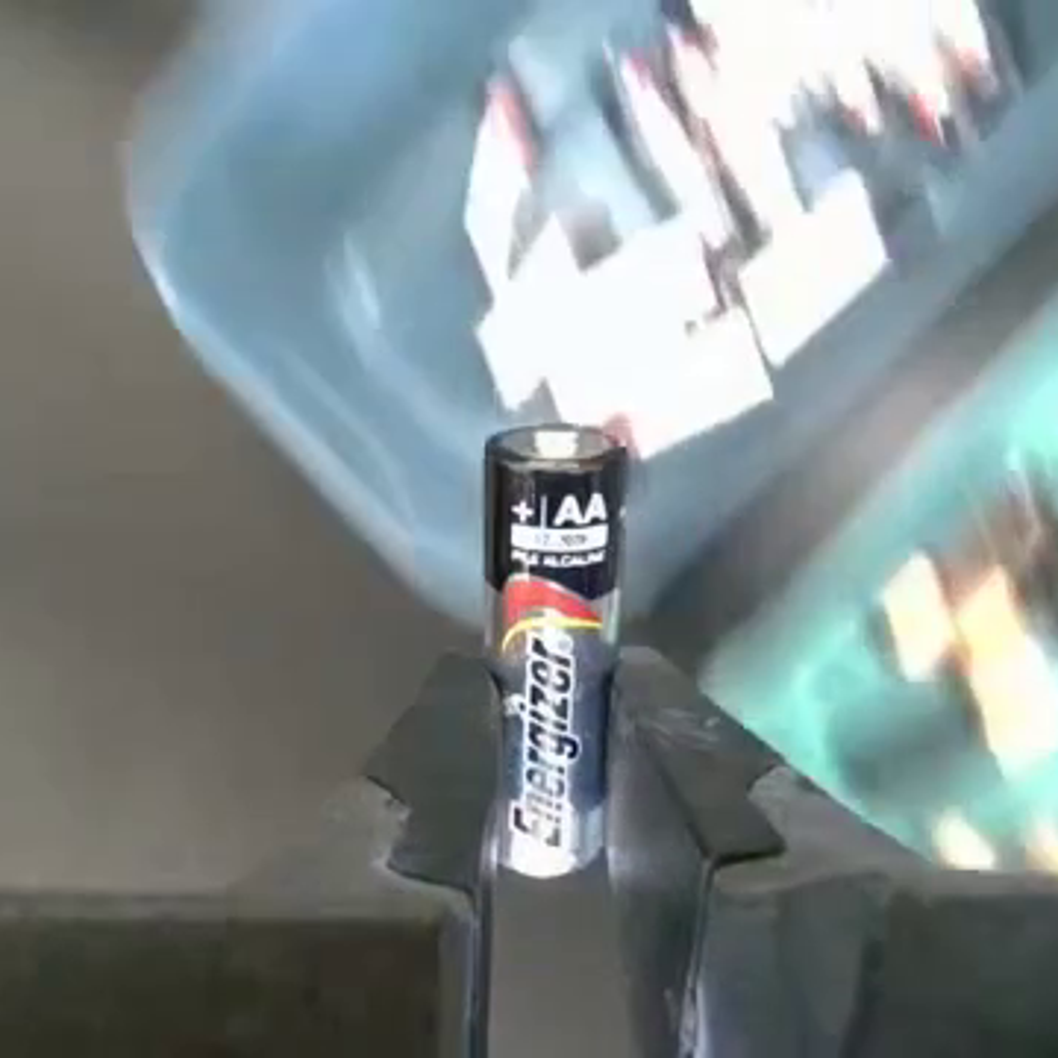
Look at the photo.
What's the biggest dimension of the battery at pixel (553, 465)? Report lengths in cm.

~4.8 cm.

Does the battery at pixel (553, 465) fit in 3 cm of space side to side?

Yes.

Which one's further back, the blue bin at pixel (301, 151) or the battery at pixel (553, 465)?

The blue bin.

